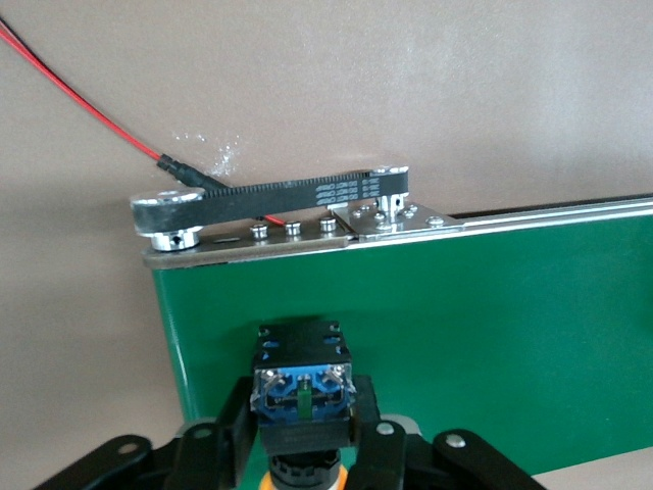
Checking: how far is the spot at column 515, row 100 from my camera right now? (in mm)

233 mm

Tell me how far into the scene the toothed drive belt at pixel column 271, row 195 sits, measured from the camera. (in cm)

16.4 cm

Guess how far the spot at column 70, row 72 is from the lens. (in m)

0.184 m

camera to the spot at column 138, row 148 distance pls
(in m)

0.199 m

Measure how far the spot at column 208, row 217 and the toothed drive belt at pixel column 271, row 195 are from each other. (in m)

0.028 m

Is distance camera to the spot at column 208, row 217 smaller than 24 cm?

Yep

